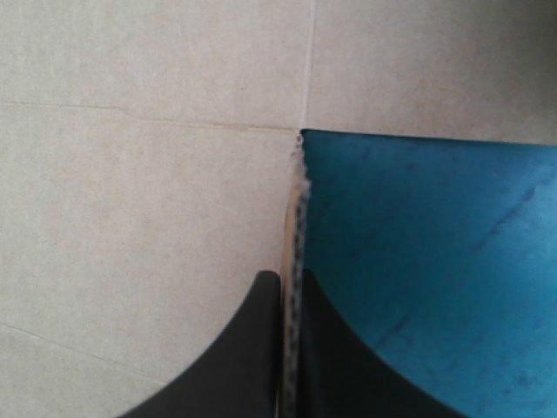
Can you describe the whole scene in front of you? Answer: A plain tan surface with a few thin creases or seams fills the left side and the top of the view, and a blue area with faint darker patches takes up the lower right. My dark gripper tips reach in from the bottom, with a thin, brownish edge running up from between them along the border of the blue area. The top right corner is in shadow.
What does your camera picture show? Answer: It shows a close-up of a flat, light brown surface with thin lines across it, next to a smooth blue area, with a dark, pointed gripper at the bottom.
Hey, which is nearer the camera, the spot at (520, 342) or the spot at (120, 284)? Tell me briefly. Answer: The spot at (520, 342) is closer.
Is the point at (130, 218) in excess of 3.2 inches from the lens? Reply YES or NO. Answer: YES
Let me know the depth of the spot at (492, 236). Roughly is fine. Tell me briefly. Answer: About 5 inches from the camera.
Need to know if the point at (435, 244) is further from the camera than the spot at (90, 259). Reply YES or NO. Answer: NO
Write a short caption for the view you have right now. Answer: Dark gripper tips at the border between a tan surface and a blue area.
